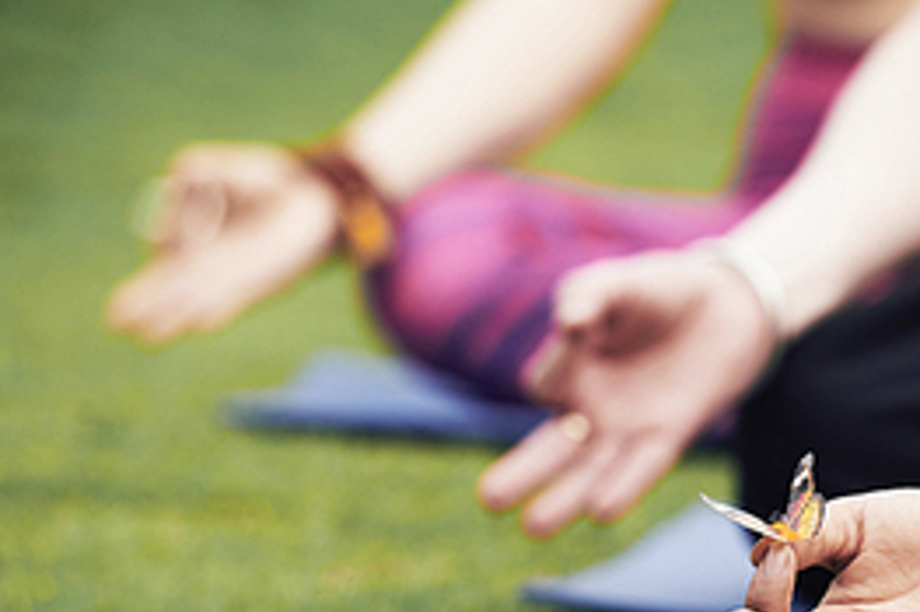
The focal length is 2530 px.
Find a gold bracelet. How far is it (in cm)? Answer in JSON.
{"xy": [355, 204], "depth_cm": 146.0}
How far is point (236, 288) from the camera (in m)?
1.386
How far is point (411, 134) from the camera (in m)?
1.516
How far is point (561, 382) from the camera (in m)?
1.200
